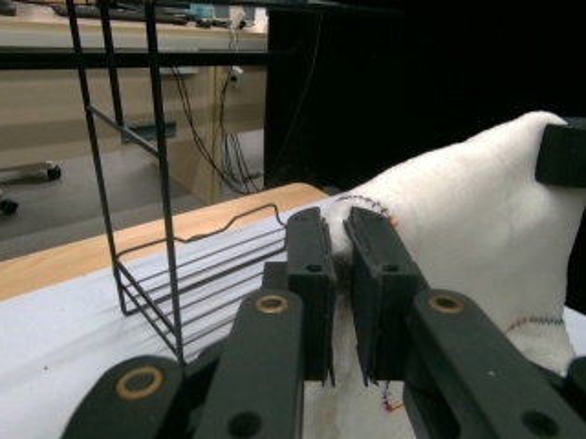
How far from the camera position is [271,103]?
1.502 meters

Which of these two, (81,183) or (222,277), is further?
(81,183)

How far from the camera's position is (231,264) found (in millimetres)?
446

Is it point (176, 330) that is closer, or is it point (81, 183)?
point (176, 330)

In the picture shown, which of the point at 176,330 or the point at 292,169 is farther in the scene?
the point at 292,169

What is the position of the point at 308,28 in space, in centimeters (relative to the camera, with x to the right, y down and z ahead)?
(5.1, -63.7, 131.8)

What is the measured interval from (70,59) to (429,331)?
1.078 metres

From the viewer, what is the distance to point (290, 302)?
2.89 inches

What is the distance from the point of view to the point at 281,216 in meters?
0.551

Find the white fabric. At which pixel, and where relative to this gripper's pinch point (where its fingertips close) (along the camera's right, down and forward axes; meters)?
(466, 227), offset (0.051, -0.005, 0.026)

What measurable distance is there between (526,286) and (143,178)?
1.987 meters

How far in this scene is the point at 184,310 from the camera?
1.233ft

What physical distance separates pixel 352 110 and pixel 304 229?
153.6 centimetres

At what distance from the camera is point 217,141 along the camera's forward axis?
1675 mm

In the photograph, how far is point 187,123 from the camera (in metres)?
1.564

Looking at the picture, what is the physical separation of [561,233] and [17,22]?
4.463 feet

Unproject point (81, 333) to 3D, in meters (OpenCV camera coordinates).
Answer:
(-0.180, 0.097, 0.336)

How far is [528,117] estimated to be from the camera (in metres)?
0.159
